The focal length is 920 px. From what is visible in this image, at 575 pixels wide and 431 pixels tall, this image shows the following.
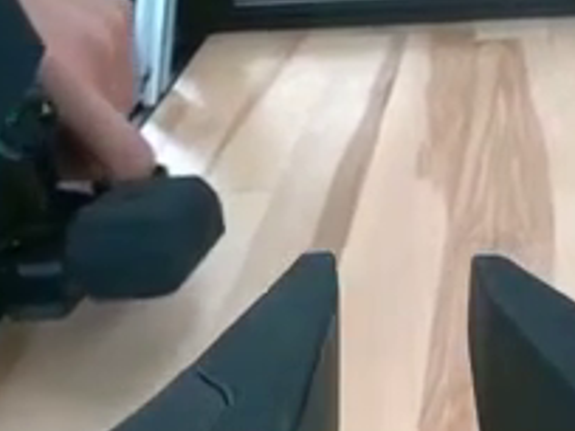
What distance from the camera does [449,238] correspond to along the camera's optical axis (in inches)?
15.72

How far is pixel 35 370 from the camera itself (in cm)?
37.0

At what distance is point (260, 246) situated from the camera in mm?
415

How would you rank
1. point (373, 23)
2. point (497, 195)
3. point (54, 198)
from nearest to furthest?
1. point (54, 198)
2. point (497, 195)
3. point (373, 23)

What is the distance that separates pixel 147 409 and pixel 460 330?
29.0cm

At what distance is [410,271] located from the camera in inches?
15.15

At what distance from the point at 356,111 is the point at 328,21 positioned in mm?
130

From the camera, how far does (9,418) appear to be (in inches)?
13.76

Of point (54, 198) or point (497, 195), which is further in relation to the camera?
point (497, 195)

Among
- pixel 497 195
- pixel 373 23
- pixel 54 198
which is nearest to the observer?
pixel 54 198

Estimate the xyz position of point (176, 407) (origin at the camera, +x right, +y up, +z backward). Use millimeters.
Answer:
(-8, -14, -70)

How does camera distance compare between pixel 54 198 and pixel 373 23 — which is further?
pixel 373 23

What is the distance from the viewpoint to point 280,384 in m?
0.074

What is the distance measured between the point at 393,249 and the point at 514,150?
9.6 centimetres

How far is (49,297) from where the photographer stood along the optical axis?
33.0 cm

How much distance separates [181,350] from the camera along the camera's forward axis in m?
0.366

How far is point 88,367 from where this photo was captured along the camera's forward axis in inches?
14.42

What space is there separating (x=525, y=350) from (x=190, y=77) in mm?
514

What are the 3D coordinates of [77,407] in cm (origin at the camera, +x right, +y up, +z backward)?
(-7.7, -7.0, -34.9)

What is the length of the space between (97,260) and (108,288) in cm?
1.1

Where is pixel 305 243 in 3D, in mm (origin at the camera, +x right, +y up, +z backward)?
(8, -12, -412)

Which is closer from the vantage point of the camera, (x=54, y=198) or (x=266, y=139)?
(x=54, y=198)

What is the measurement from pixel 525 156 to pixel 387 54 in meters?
0.151
